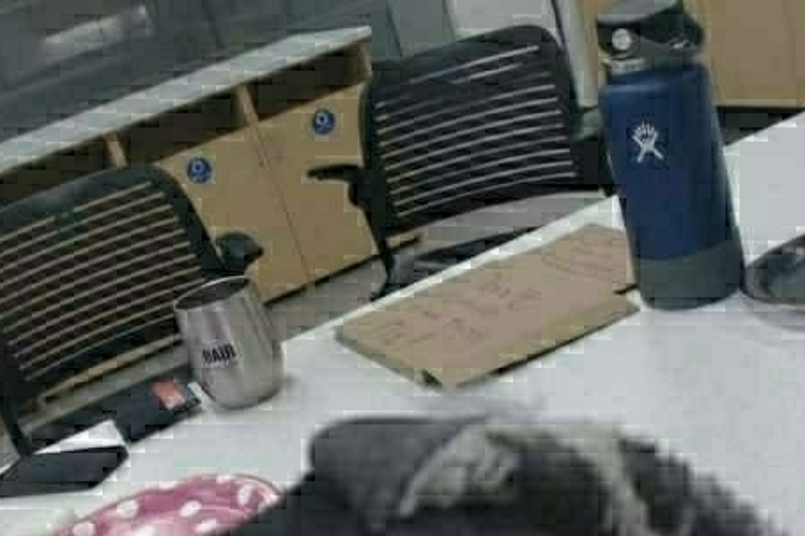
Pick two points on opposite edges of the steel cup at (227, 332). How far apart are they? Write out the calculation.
Actual span ~ 11.5 cm
Edge pixels: (211, 282), (251, 405)
Span in pixels = sqrt((251 - 211)**2 + (405 - 282)**2) = 129 px
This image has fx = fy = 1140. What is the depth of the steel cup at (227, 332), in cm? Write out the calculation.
Distance from the camera = focal length * actual span / span in pixels = 1140 * 11.5 / 129 = 101.6 cm
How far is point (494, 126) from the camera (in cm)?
204.1
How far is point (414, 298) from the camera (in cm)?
107.6
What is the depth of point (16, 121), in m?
4.753
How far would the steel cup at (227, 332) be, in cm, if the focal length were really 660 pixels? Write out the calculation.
Distance from the camera = focal length * actual span / span in pixels = 660 * 11.5 / 129 = 58.8 cm
